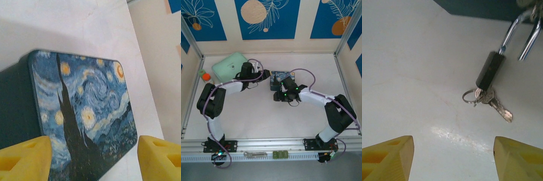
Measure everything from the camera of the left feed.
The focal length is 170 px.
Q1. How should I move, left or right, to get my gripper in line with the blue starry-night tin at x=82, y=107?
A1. left

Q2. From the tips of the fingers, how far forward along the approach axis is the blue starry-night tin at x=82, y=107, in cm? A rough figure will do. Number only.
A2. 7

